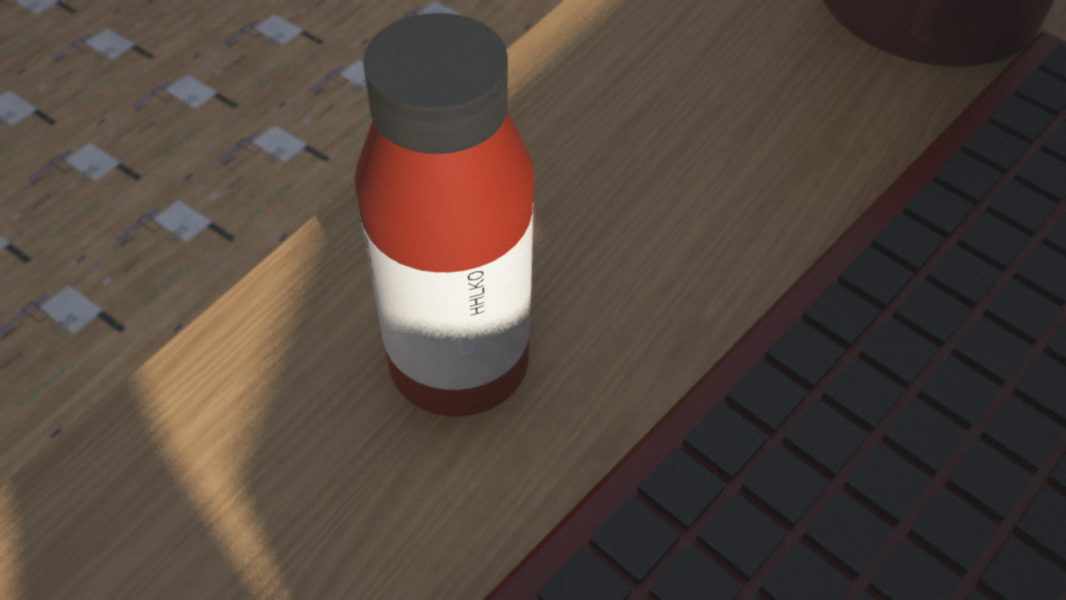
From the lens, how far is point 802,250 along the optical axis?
0.321m

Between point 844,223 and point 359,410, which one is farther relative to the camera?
point 844,223

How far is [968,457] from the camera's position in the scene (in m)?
0.258

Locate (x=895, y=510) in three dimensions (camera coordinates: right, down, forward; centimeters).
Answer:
(9.2, 5.3, 24.9)

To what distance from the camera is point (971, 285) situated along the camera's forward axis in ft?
0.959

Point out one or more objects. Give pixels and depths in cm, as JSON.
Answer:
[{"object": "bottle", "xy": [447, 213], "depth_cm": 21.6}]

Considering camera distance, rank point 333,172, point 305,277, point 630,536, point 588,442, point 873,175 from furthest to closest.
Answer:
1. point 333,172
2. point 873,175
3. point 305,277
4. point 588,442
5. point 630,536

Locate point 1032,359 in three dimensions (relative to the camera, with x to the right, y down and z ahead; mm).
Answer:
(142, 17, 281)

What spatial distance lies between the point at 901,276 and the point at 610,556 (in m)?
0.127

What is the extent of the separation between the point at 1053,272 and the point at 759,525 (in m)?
0.129

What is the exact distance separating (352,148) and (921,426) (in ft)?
4.116

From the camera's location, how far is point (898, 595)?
236 mm

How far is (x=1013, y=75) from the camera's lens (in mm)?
354

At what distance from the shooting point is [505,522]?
0.263 m

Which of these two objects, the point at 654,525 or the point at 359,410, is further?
the point at 359,410

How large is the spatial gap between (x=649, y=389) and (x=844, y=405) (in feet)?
0.181

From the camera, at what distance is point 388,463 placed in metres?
0.273

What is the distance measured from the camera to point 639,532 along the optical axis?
244 millimetres
